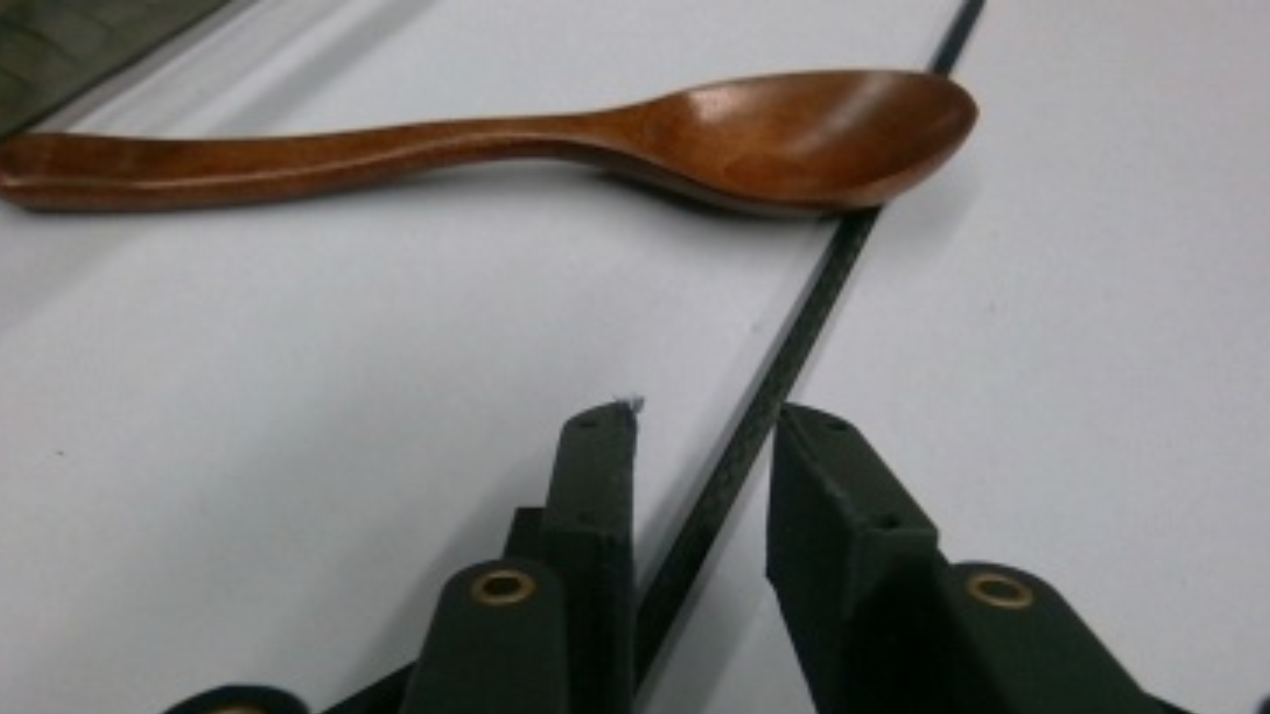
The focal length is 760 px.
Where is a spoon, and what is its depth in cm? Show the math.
Position in the image: (596, 145)
Edge pixels: (8, 143), (963, 143)
Span in pixels = 963 - 8 = 955 px
Actual span ≈ 17.9 cm
Depth = focal length * actual span / span in pixels = 760 * 17.9 / 955 = 14.2 cm
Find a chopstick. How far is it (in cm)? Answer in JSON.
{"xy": [771, 372], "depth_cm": 13.7}
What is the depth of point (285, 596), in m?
0.113
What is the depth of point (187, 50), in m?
0.162
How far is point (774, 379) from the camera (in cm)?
13.7
